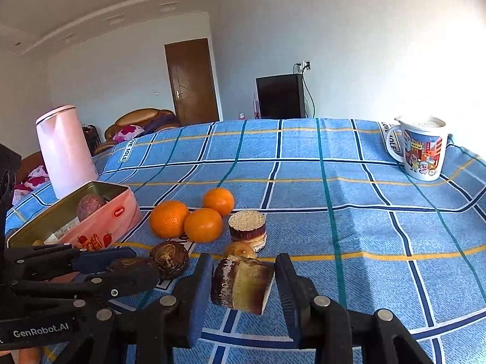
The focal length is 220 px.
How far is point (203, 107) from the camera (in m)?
4.132
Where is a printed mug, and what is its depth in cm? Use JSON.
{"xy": [423, 139], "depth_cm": 23.3}
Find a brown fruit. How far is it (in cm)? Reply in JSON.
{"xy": [240, 249], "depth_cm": 17.3}
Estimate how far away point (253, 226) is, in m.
0.186
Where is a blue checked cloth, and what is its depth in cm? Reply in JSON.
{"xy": [394, 250], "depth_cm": 16.4}
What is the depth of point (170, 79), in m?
3.621
